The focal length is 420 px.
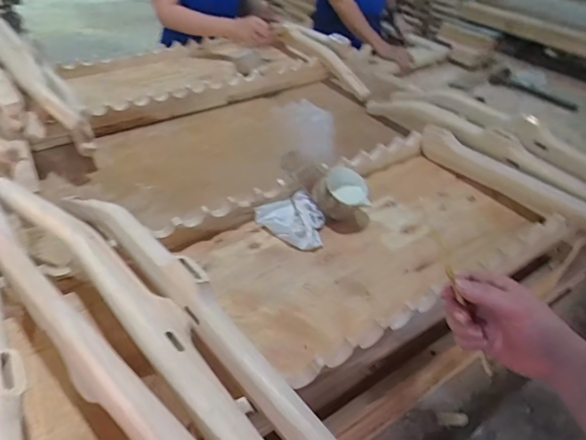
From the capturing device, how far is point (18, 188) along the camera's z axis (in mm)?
638

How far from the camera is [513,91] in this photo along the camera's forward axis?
1500mm

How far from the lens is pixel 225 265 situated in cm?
66.5

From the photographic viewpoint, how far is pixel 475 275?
40.4cm

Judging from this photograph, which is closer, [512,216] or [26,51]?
[512,216]

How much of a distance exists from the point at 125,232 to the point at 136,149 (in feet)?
1.305

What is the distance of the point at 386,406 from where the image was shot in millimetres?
642

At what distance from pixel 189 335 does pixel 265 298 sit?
148mm

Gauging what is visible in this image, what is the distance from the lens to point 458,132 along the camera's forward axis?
865 millimetres

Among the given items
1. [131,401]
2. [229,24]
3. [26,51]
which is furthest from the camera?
[229,24]

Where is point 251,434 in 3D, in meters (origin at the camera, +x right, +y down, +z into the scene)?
(-0.040, 0.206, 0.404)

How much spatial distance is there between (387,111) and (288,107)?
281 mm

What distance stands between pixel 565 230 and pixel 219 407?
680mm

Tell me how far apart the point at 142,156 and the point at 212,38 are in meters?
0.531

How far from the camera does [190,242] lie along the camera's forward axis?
0.682 meters

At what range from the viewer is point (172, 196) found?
0.845 meters

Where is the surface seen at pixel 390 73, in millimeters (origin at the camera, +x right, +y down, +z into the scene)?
(315, -475, 1364)

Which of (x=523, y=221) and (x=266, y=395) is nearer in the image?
(x=266, y=395)

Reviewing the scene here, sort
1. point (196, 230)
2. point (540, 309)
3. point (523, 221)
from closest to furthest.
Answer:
point (540, 309)
point (196, 230)
point (523, 221)

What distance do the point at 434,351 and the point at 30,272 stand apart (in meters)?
0.597

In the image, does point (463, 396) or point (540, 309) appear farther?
point (463, 396)

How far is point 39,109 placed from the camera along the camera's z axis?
2.810 ft

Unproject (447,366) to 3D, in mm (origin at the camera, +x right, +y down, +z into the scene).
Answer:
(251, 238, 682)
